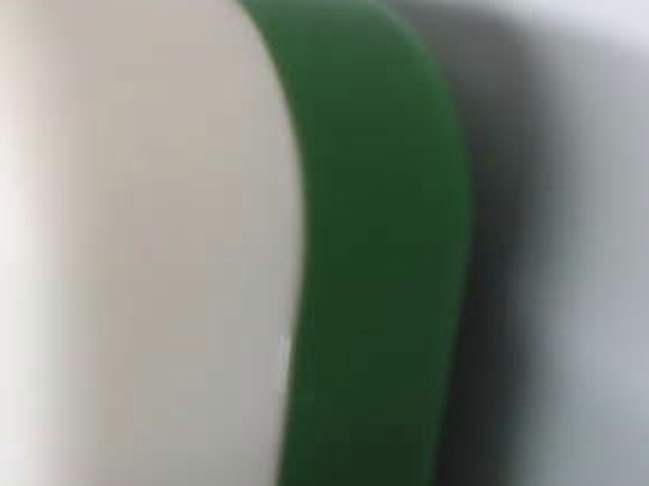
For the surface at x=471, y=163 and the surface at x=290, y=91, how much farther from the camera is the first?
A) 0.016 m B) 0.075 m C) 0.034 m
C)
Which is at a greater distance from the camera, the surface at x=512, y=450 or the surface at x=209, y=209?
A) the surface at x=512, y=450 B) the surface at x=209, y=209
A)
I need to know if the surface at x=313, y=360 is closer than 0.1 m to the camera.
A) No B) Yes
B)
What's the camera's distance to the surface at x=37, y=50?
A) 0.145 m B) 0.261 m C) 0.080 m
C)
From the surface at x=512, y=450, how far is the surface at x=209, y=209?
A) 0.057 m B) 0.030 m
A)
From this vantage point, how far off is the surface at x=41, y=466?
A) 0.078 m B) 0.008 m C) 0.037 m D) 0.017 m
A)
